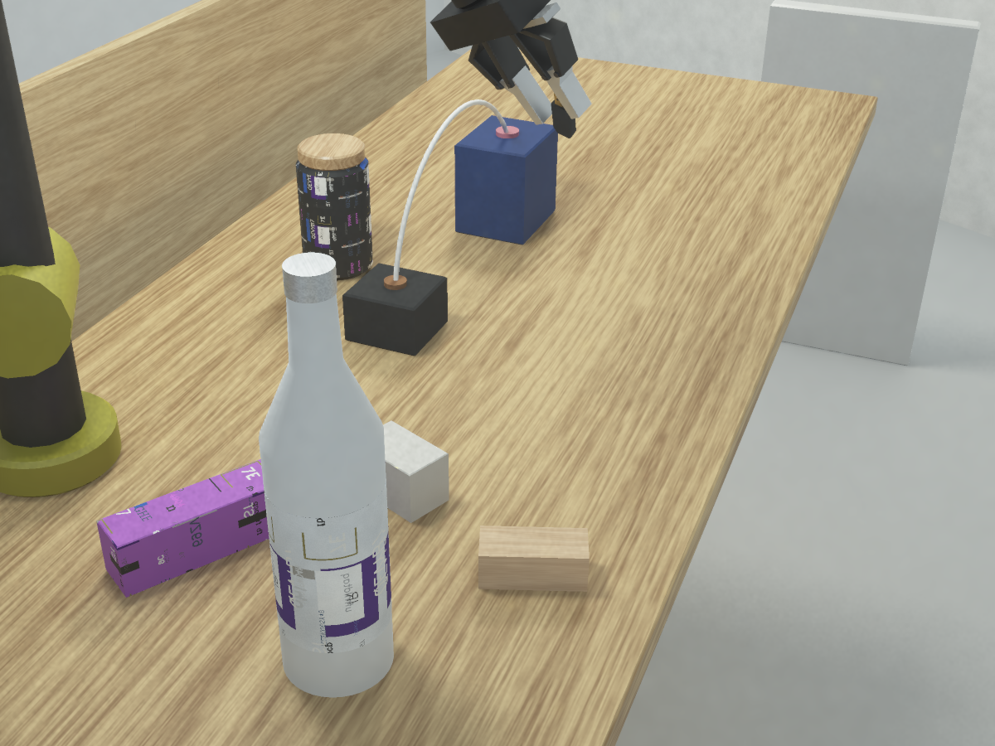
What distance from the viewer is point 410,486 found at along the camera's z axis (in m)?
0.98

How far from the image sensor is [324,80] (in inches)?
70.94

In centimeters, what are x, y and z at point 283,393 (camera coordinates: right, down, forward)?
(-12.6, 1.2, 74.8)

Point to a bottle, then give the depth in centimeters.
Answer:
(326, 500), 75.7 centimeters

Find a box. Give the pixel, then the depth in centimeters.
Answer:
[414,473], 97.8 centimeters

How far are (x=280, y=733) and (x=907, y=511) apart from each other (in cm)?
175.8

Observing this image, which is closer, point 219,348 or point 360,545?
point 360,545

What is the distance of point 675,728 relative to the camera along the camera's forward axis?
1882 millimetres

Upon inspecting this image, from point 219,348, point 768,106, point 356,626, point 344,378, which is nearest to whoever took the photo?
point 344,378

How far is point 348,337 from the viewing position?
1236mm

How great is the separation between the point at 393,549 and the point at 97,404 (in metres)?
0.30

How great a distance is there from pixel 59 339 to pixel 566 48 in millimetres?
440

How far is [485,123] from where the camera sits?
1450mm

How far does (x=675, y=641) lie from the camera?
6.680 feet

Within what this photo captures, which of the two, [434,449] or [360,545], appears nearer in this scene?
[360,545]

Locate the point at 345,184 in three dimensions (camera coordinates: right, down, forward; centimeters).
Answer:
(-15.4, -19.1, 128.9)

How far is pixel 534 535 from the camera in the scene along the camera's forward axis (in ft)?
3.08

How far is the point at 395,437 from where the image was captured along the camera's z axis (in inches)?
40.07

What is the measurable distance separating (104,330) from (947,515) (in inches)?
64.69
